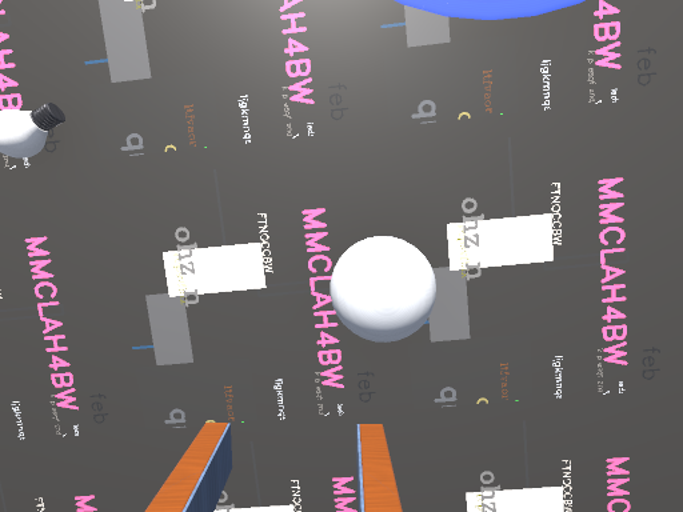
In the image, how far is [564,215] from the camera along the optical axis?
0.236 metres

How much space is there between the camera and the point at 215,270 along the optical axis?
9.71 inches

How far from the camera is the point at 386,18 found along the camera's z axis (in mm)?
226

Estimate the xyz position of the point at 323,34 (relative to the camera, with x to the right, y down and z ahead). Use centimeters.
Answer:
(-1.0, -12.7, 22.8)

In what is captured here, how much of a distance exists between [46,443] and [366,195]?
0.873 feet

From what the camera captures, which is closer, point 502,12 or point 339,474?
point 502,12

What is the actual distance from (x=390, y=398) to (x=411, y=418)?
1.9 centimetres

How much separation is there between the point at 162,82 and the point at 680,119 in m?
0.300

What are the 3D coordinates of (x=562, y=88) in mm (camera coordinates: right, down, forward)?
(126, -96, 228)

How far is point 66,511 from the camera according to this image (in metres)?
0.270

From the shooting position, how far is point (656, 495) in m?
0.254

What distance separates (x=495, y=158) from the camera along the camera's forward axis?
0.765 feet

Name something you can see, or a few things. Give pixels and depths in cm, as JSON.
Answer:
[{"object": "ball", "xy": [383, 288], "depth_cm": 18.7}, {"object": "bulb", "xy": [27, 130], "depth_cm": 22.0}]

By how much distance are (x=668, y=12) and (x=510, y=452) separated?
0.894ft

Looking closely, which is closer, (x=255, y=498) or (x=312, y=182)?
(x=312, y=182)

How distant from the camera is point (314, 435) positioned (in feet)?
0.844

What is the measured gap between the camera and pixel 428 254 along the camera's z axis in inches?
9.49
